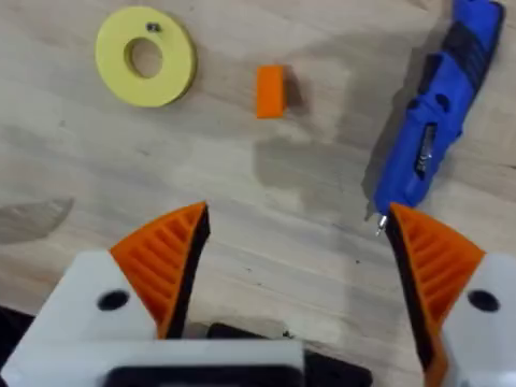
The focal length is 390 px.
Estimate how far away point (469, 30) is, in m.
0.328
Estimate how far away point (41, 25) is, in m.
0.370
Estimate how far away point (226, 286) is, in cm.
44.9
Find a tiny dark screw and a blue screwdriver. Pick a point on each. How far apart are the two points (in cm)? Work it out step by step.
Tiny dark screw: at (152, 28), depth ≈ 34.3 cm
Blue screwdriver: at (435, 108), depth ≈ 34.1 cm
Gap in the image plane ≈ 25.7 cm
Depth gap = 34.3 − 34.1 = 0.2 cm
Straight-line distance = √(gap in the image plane² + depth gap²) = √(25.7² + 0.2²) = 25.7 cm
